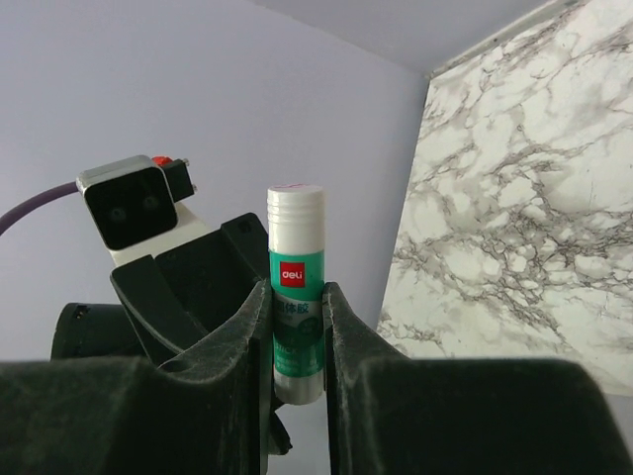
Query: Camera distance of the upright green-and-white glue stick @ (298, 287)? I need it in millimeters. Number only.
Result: 132
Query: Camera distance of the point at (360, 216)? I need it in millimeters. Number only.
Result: 789
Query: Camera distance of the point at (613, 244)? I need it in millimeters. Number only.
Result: 390
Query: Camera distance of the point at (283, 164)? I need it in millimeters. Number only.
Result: 728
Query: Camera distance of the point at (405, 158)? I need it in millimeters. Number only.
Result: 819
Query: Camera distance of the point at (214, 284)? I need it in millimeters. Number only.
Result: 209
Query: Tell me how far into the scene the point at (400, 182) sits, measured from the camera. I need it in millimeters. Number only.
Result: 818
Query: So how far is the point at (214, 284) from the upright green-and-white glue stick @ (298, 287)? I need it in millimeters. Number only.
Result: 92
